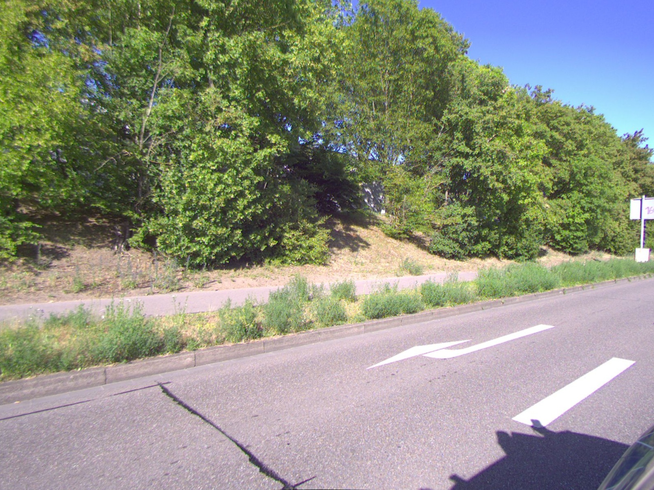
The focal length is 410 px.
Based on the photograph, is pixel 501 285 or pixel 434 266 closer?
pixel 501 285

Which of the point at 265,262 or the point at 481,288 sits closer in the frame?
the point at 481,288

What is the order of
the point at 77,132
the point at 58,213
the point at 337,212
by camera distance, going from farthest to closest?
the point at 337,212, the point at 58,213, the point at 77,132

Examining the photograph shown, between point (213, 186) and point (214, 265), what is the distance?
225cm

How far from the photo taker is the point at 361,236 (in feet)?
56.4

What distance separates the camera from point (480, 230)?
717 inches

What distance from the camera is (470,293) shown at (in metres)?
9.79

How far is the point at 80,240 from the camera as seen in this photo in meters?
10.00

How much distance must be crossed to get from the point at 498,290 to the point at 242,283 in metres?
6.46

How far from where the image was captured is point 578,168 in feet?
84.4

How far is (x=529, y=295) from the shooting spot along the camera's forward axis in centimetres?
1128

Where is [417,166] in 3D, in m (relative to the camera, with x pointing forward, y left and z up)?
(22.76, -5.05, 4.22)

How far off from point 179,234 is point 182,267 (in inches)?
35.5

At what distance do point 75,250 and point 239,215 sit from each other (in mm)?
3937

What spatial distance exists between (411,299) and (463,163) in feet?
34.5

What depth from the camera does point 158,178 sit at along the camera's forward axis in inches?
399

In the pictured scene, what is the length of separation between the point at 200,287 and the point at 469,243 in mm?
12796

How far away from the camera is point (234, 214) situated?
1047 cm

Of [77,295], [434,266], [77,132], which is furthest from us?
[434,266]

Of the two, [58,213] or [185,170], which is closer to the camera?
[185,170]

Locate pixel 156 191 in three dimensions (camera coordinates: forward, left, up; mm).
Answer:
(10672, 4513, 1373)

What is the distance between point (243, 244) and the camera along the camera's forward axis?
11.2 metres

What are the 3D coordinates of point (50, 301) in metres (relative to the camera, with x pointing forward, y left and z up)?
(7.42, 5.09, -0.99)
